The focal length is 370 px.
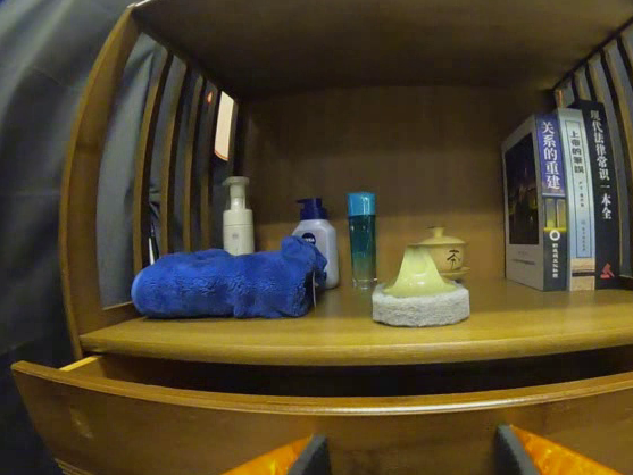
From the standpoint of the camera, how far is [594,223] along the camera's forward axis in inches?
14.14

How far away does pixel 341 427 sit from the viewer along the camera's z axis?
0.435 ft

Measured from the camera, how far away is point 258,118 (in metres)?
0.660

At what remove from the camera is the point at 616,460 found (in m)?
0.101

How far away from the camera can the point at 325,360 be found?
0.230 meters

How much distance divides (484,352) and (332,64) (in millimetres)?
529

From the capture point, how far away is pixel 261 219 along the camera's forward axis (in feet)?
2.141

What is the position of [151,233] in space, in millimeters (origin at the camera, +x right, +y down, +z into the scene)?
(-199, -12, 416)

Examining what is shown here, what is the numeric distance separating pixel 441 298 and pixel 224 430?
18.9 centimetres

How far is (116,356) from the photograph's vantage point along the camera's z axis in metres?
0.279

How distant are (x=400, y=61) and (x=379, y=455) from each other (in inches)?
23.12

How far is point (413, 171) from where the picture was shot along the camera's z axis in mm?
597

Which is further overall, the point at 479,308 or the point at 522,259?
the point at 522,259

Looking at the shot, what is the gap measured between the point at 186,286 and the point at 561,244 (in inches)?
16.35

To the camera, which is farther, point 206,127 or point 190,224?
point 206,127

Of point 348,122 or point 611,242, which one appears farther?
point 348,122

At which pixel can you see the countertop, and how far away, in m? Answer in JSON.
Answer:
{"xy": [534, 328], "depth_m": 0.226}

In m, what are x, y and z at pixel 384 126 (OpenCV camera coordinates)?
(0.106, -0.221, 0.610)
